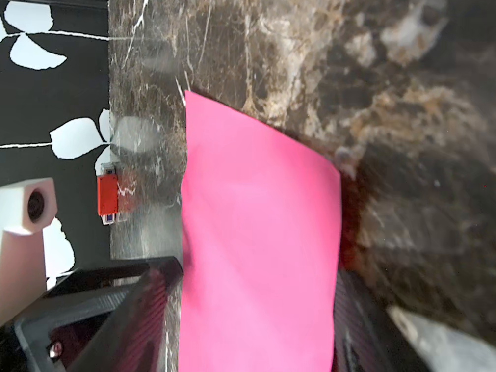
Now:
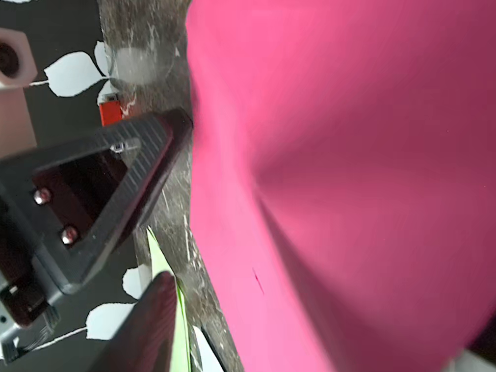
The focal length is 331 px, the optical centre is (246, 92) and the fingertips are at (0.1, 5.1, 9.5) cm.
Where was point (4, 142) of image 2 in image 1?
[23, 277]
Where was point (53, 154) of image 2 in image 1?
[69, 312]
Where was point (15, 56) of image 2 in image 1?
[42, 200]
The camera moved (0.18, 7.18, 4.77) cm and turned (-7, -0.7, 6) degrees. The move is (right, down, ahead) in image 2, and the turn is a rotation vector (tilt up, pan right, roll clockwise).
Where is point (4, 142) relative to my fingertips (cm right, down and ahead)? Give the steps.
Same point in image 1: (23, 277)
Lens distortion: small, but non-square pixels can throw off triangulation
Depth ≈ 17.8 cm
Right of the camera ≈ -13.0 cm
Down from the camera ≈ 2.5 cm
From the fingertips = (right, down, depth) - fingertips = (-13.0, 2.5, 17.8) - (0.1, 5.1, 9.5) = (-13.1, -2.6, 8.3) cm
If I closed now, would that point be between the fingertips? no
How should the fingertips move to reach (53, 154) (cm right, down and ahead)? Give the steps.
Same point in image 1: (69, 312)
Lens distortion: small, but non-square pixels can throw off triangulation
Depth ≈ 15.0 cm
Right of the camera ≈ -8.8 cm
Down from the camera ≈ 2.6 cm
From the fingertips = (right, down, depth) - fingertips = (-8.8, 2.6, 15.0) - (0.1, 5.1, 9.5) = (-8.9, -2.5, 5.5) cm
If I closed now, would that point be between the fingertips? no
